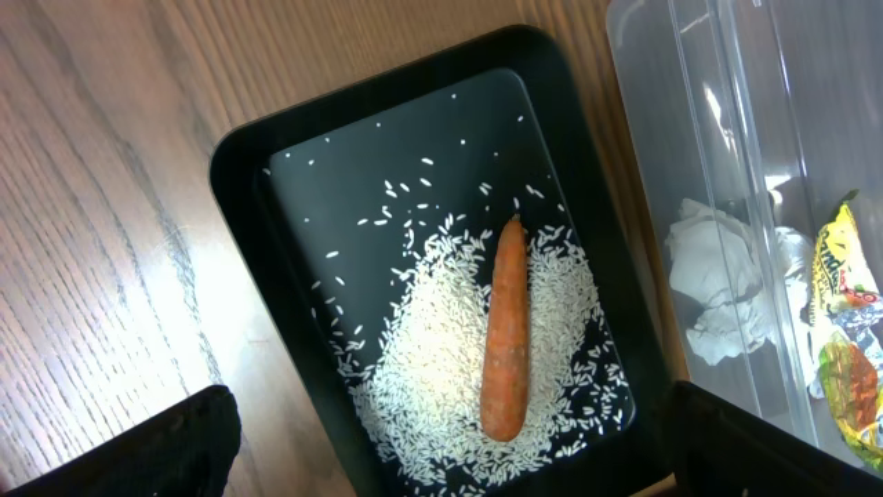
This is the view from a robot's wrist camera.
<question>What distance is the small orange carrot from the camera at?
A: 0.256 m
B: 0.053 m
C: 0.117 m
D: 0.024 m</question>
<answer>A</answer>
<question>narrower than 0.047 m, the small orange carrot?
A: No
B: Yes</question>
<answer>B</answer>
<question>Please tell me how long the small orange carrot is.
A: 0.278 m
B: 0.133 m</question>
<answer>B</answer>
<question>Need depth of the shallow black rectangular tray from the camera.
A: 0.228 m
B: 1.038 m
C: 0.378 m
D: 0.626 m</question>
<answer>A</answer>
